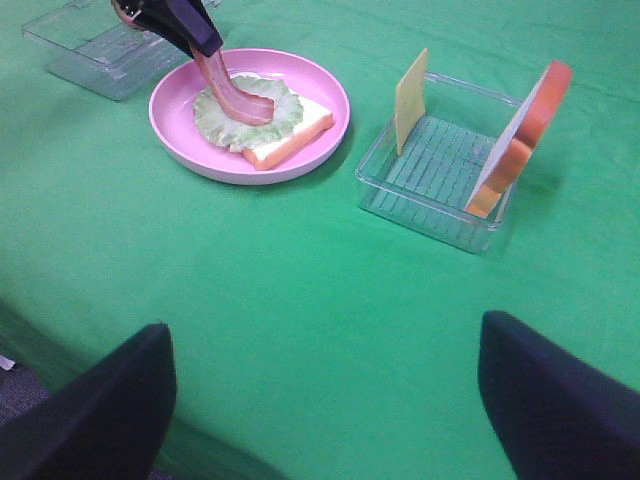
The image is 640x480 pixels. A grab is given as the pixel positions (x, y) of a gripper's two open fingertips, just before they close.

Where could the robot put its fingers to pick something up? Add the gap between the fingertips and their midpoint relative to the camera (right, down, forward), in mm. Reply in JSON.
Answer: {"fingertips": [[504, 122], [558, 139]], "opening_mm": 44, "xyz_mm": [172, -74, 409]}

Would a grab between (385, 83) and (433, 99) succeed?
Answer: Yes

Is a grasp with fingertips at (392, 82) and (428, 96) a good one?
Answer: Yes

